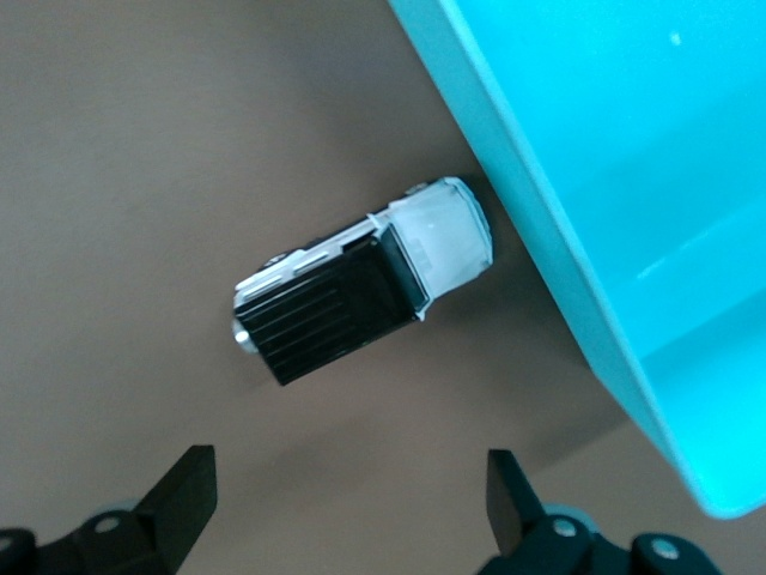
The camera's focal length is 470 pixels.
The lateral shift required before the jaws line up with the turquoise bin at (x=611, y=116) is 0.127 meters to the right.
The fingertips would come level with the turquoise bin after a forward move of 0.087 meters.
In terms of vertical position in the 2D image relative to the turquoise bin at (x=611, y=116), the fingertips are further down.
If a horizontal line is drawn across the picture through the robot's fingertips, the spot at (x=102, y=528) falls below it.
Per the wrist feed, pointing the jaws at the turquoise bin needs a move up.
